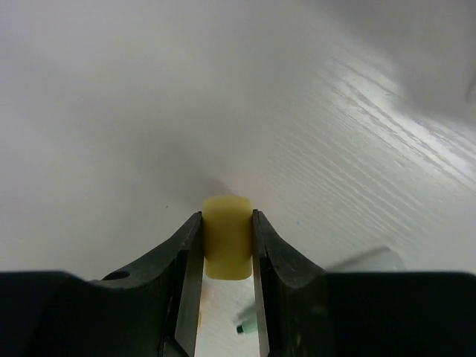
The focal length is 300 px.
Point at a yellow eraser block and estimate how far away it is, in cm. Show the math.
Pixel: (227, 215)
Edge pixels: (227, 195), (227, 280)
Apparent size = 280 − 195 = 85 px
Physical size ≈ 3.9 cm
Distance = focal length × physical size / apparent size = 300 × 3.9 / 85 = 13.8 cm
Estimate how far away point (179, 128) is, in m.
0.164
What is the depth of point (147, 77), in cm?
16.1
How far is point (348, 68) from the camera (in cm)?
14.9
